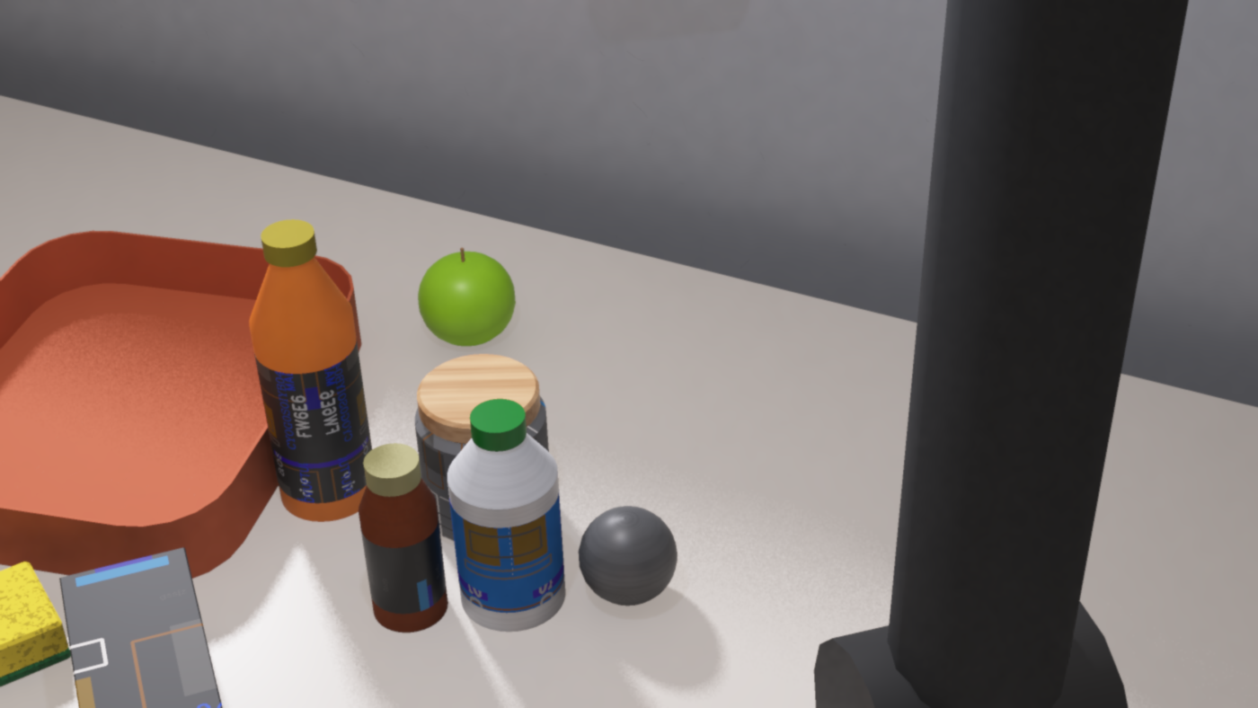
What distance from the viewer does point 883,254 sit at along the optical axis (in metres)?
1.337

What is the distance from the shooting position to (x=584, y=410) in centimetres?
120.4

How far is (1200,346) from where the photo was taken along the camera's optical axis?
4.130 ft

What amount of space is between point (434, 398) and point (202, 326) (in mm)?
298

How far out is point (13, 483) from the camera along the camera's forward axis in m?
1.153

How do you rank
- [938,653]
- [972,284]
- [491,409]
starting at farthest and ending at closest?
[491,409] > [938,653] > [972,284]

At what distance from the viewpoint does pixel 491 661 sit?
102.1 centimetres

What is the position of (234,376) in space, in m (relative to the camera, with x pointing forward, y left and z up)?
(1.240, 0.268, -0.015)

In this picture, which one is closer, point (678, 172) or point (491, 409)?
point (491, 409)

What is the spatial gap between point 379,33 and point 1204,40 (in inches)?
24.97

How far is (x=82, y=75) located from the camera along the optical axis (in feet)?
5.331

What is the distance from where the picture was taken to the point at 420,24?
1.417 m

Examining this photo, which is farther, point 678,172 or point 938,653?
point 678,172

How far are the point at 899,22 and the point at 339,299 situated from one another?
43.3cm

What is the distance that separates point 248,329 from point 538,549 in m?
0.371

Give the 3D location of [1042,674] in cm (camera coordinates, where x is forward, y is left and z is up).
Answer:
(77.4, -17.5, -13.6)

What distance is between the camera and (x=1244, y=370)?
125.3 centimetres
